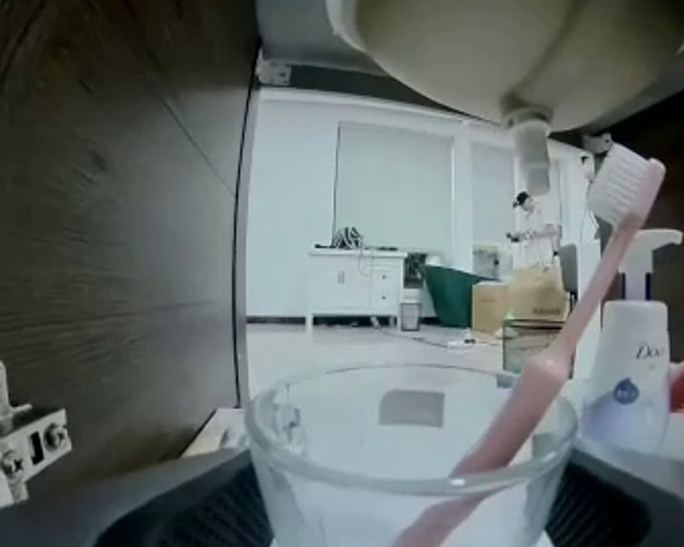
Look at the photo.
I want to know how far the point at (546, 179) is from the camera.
32.0 cm

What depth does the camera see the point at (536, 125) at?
31.3 cm

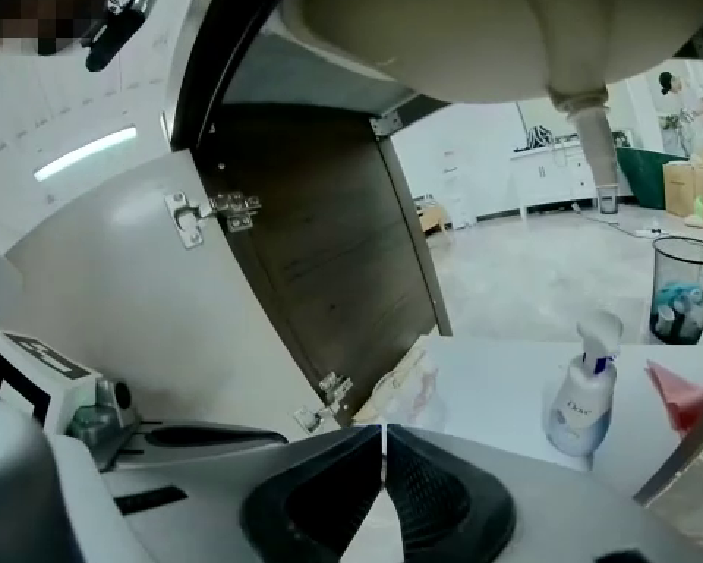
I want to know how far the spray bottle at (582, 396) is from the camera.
11.1 cm

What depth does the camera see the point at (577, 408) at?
11.5 cm

